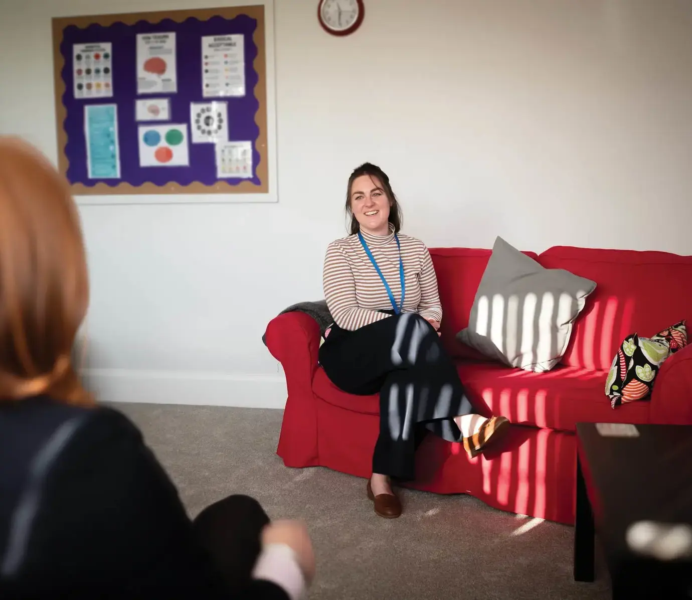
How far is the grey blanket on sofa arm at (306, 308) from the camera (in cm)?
261.5
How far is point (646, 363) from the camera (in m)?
1.932
